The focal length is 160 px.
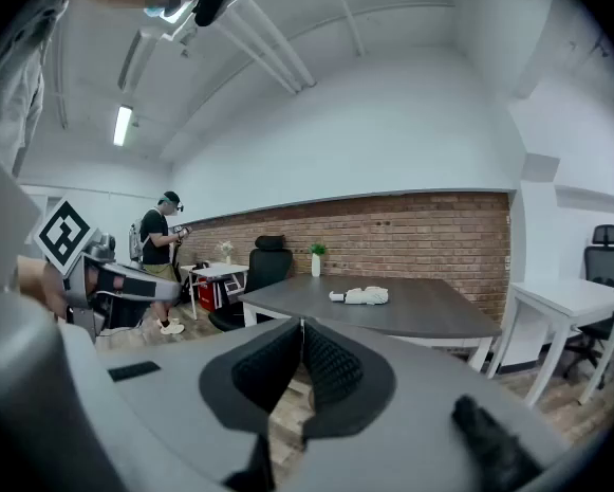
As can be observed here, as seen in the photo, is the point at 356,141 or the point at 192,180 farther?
the point at 192,180

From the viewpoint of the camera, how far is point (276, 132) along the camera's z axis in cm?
157.5

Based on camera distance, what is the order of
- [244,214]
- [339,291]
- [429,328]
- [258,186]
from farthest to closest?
[244,214], [258,186], [339,291], [429,328]

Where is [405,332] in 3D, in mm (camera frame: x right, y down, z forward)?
(350, 311, 483)

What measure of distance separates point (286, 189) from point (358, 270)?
1.02 m

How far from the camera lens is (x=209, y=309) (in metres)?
2.12

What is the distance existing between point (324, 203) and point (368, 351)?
4.892 ft

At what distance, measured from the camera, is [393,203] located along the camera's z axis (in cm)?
120.5

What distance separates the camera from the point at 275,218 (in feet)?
5.75

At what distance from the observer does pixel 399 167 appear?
1.05 metres

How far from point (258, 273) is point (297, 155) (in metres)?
1.27

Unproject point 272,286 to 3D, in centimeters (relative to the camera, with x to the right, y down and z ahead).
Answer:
(-24.6, 28.7, 110.1)

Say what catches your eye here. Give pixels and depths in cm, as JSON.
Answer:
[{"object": "umbrella", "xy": [361, 297], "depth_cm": 75.4}]

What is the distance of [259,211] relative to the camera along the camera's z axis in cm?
185.9

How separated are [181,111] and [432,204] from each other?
146.91 inches

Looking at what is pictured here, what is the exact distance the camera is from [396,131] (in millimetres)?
1031

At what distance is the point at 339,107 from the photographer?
1.23 meters

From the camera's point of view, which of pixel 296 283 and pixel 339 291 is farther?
pixel 296 283
